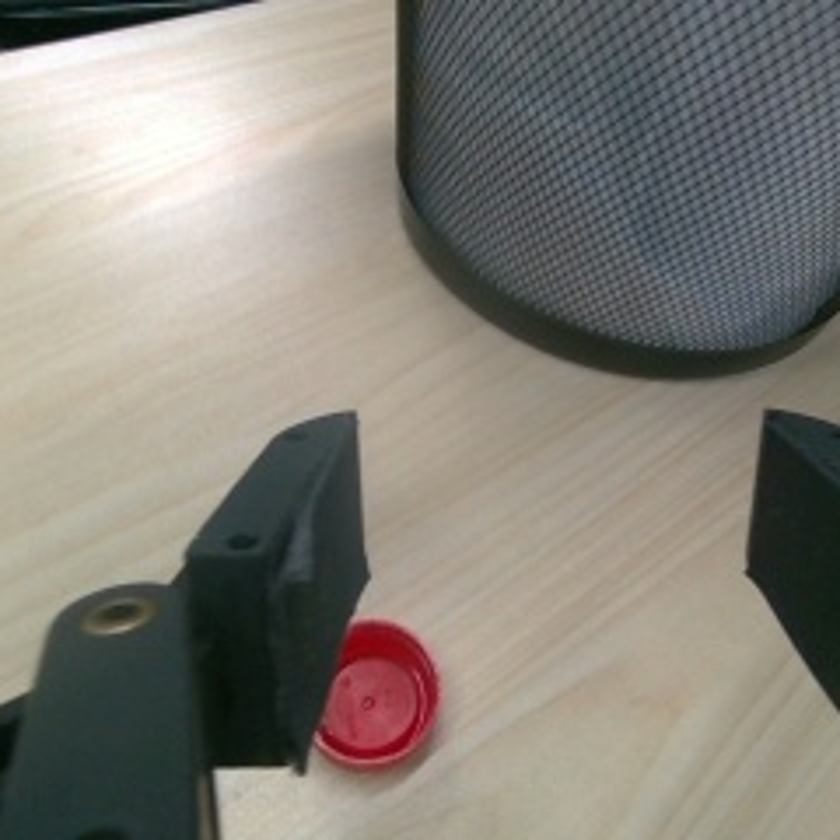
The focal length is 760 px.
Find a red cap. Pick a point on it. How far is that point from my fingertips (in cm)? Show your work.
Where the fingertips would meet: at (551, 470), depth ≈ 11.4 cm
Red cap: at (386, 684), depth ≈ 18.1 cm
Forward = object depth − fingertip depth = 18.1 − 11.4 = 6.7 cm
Right of the fingertips ≈ -3.4 cm
Down from the fingertips ≈ 5.6 cm
Total distance = √(forward² + right² + down²) = √(6.7² + (-3.4)² + 5.6²) = 9.4 cm
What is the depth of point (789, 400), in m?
0.269
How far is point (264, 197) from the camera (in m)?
0.287
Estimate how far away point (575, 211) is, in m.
0.220
